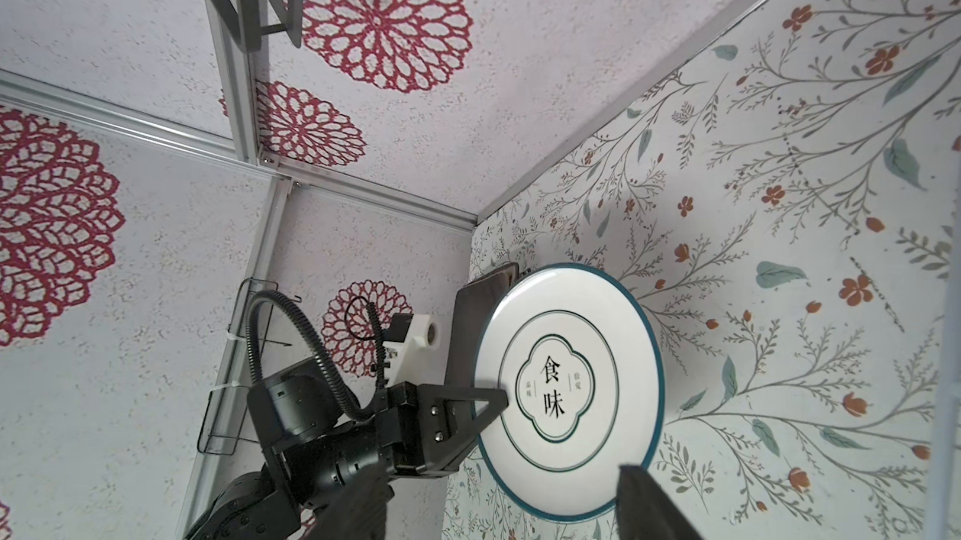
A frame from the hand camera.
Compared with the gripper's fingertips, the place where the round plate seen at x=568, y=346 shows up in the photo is higher.
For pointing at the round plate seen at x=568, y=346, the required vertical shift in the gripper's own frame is down.
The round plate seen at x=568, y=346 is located 9.2 inches from the end effector's fingertips.
